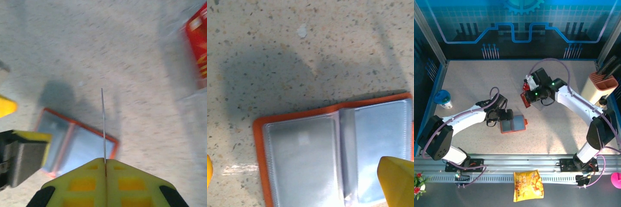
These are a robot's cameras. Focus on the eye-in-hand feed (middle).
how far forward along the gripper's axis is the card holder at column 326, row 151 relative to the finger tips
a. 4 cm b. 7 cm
a. 4 cm

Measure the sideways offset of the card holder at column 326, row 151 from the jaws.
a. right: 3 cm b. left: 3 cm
a. right: 3 cm

